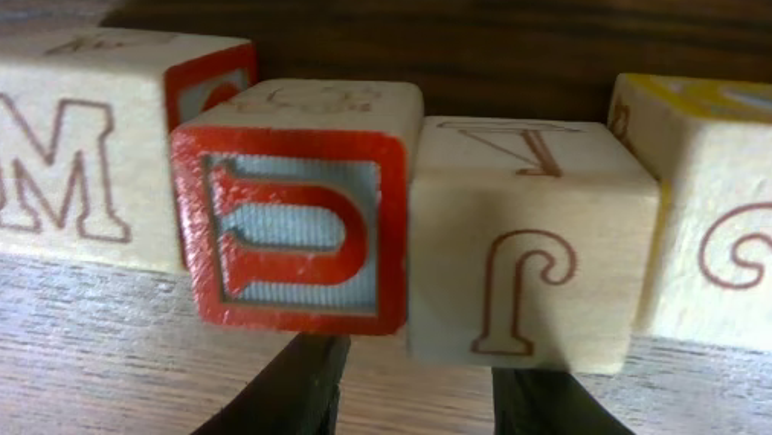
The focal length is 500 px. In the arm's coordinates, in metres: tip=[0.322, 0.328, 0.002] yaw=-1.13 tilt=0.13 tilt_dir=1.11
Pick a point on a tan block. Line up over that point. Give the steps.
Tan block: pixel (534, 196)
Going straight down, the gripper lands at: (417, 306)
Error right in the image ≈ 0.016 m
Error up in the image ≈ 0.040 m
Image right, in the arm's axes = (cos(yaw), sin(yaw)) = (cos(-1.13), sin(-1.13)) = (0.427, -0.904)
Image up, in the arm's axes = (-sin(yaw), cos(yaw)) = (0.904, 0.427)
Move = error right · image right + error up · image up = 0.016 · (0.427, -0.904) + 0.040 · (0.904, 0.427) = (0.043, 0.003) m
New position = tip + move = (0.322, 0.328) + (0.043, 0.003) = (0.365, 0.331) m
Distance to move = √(0.043² + 0.003²) = 0.043 m
Lined up before moving (within 0.02 m)? 0.043 ≥ 0.02, so no
